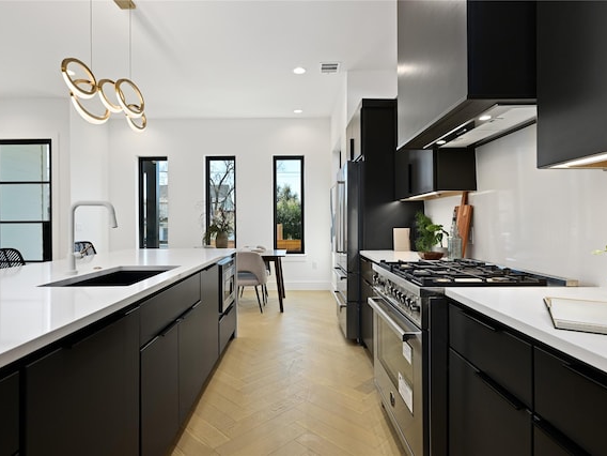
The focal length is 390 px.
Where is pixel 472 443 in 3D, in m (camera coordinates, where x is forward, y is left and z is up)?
(1.29, -0.56, -0.71)

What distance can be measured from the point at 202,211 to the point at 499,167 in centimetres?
516

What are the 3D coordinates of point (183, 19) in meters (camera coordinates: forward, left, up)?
(3.39, 1.07, 1.84)

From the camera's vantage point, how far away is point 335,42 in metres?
3.86

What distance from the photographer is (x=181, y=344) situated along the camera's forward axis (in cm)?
192

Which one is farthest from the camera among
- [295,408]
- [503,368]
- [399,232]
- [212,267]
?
[399,232]

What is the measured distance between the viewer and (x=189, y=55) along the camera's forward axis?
4099 millimetres

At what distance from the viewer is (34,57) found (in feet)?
13.8

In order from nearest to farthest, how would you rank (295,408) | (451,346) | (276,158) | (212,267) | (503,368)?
(503,368) → (451,346) → (295,408) → (212,267) → (276,158)

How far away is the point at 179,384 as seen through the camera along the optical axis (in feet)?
6.18

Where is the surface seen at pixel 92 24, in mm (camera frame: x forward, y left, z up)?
(3493, 1940, 1870)

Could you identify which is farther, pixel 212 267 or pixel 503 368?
pixel 212 267

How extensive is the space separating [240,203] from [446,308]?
531 cm

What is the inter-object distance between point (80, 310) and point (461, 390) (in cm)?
128

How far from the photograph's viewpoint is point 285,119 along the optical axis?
6510 mm

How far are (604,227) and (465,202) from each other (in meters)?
1.22

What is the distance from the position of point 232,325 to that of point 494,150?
2522 mm

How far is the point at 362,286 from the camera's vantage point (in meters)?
3.38

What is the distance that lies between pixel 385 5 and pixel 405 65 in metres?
1.59

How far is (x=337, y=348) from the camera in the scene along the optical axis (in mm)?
3425

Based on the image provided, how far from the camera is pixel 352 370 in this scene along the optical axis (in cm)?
292

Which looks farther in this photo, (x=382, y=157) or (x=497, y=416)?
(x=382, y=157)

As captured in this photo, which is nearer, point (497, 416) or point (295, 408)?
point (497, 416)
